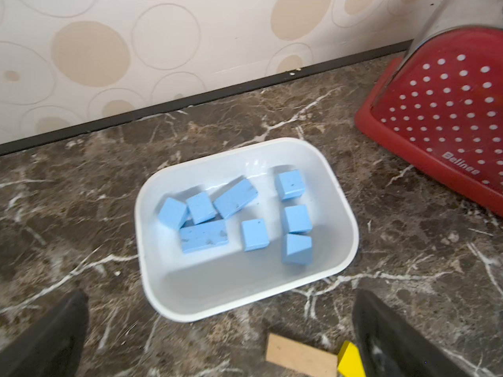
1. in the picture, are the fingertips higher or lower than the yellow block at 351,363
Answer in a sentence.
In the picture, the fingertips appear higher than the yellow block at 351,363.
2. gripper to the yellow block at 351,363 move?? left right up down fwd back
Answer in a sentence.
You'd move 5.5 in to the right, 8.9 in down and 3.8 in forward.
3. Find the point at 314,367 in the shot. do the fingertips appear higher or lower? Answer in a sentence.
In the shot, the fingertips appear higher than the point at 314,367.
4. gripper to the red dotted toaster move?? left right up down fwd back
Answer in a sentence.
You'd move 11.5 in to the right, 0.0 in up and 8.6 in forward.
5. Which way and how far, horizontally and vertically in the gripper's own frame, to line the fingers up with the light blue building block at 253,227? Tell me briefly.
Shift 1.6 in to the right and 5.5 in down.
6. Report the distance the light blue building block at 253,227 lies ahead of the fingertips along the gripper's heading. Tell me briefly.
The light blue building block at 253,227: 7.8 in.
